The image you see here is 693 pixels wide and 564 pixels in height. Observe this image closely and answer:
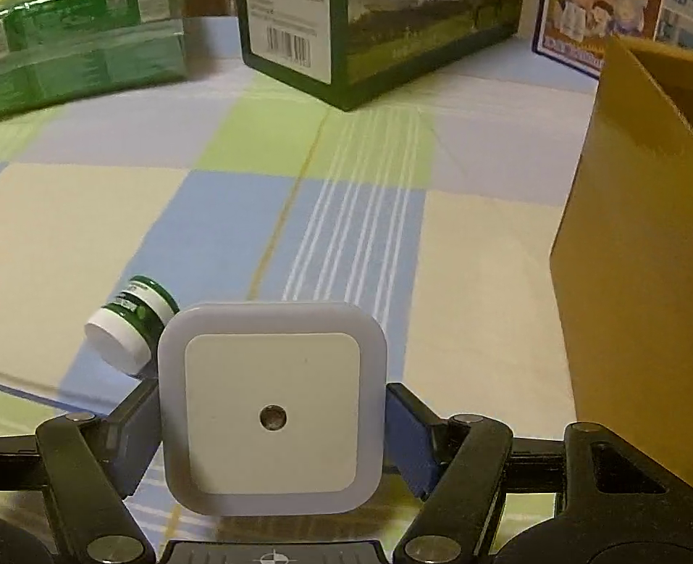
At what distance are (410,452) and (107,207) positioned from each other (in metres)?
0.256

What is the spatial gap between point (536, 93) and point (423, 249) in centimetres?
22.7

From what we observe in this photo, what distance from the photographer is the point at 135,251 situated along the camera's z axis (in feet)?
0.894

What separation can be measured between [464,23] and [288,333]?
1.290ft

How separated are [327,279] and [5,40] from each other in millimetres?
315

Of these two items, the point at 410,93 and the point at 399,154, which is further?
the point at 410,93

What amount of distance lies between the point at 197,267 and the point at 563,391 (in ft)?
0.609

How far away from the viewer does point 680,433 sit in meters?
0.125

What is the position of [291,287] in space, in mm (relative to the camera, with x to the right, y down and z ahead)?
(-26, 3, 259)

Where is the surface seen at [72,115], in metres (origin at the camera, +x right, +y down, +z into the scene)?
(-0.214, -0.132, 0.373)

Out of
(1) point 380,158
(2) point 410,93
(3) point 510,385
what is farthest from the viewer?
(2) point 410,93

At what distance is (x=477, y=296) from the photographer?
0.259m

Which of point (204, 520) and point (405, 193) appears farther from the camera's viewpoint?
point (405, 193)

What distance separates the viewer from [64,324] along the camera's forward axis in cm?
23.6

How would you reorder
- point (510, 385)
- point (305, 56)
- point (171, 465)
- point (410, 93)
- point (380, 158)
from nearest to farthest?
1. point (171, 465)
2. point (510, 385)
3. point (380, 158)
4. point (305, 56)
5. point (410, 93)

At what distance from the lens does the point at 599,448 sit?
83 millimetres

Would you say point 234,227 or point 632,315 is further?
point 234,227

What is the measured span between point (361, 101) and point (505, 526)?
30.4 centimetres

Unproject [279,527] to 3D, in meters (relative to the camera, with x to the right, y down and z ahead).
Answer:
(-0.020, 0.081, 0.165)

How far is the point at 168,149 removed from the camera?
1.113 ft

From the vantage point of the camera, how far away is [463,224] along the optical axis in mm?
295

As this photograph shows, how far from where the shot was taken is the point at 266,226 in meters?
0.290

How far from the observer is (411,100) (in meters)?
0.392
